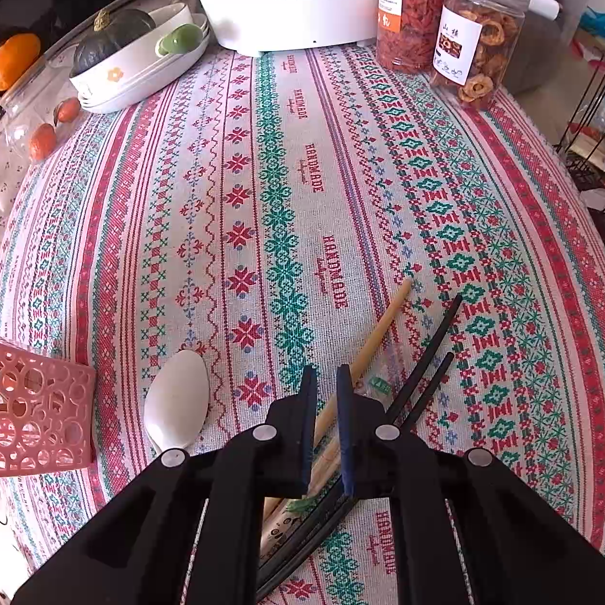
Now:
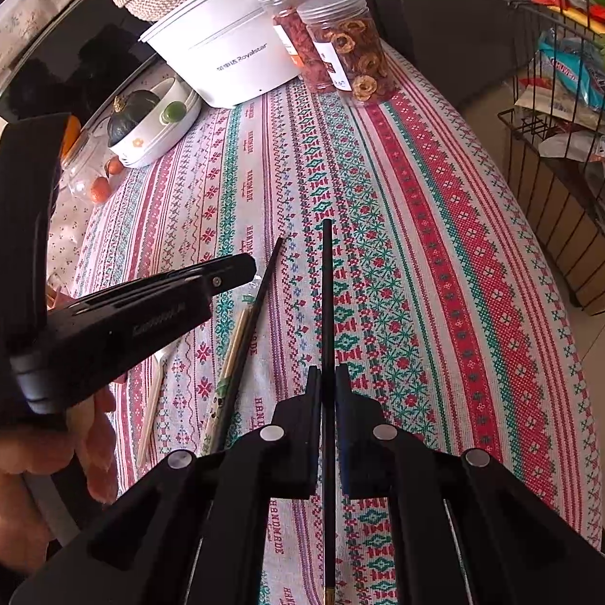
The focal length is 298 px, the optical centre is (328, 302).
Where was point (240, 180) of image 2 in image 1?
[293, 155]
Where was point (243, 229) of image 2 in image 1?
[314, 238]
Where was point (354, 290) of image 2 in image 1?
[509, 362]
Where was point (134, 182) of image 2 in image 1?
[91, 134]
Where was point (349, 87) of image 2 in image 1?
[463, 81]
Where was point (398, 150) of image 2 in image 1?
[520, 178]
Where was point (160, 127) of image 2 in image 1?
[153, 59]
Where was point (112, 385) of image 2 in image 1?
[68, 459]
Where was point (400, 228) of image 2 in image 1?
[544, 287]
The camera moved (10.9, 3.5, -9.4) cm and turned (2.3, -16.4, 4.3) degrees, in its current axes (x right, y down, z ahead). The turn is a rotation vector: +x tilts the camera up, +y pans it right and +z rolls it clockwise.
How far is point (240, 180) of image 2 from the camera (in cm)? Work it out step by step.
Same point in image 1: (293, 155)
Lens distortion: too large to triangulate
Depth by eye ≈ 27.2 cm
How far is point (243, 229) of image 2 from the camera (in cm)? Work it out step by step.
Same point in image 1: (314, 238)
Lens distortion: small
With the camera's turn undone = (314, 238) rotated by (-2.3, 16.4, -4.3) degrees = (396, 247)
Parallax in x = 396 − 243 = 153 px
Pixels from centre = 396 − 328 = 68 px
Depth = (focal length × move right − pixels from centre × move ahead) / parallax = (298 × 10.9 − 68 × (-9.4)) / 153 = (3248.2 − (-639.2)) / 153 = 3887.4 / 153 = 25.4 cm
